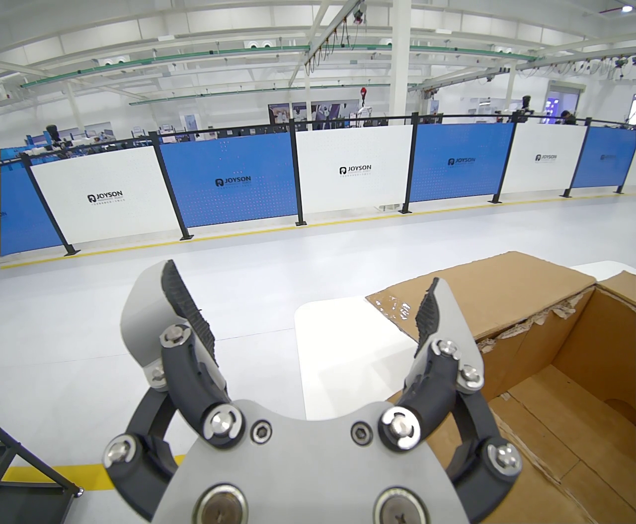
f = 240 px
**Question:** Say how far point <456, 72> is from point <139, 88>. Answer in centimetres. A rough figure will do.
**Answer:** 1108 centimetres.

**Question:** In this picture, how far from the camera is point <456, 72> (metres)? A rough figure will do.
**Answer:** 7.92 metres.

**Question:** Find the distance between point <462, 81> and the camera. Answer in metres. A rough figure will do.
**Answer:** 8.12 metres.

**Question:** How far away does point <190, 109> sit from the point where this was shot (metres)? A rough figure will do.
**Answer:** 8.21 metres.

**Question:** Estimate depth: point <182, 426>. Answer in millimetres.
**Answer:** 967 millimetres.

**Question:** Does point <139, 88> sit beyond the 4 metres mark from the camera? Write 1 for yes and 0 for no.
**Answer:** 1

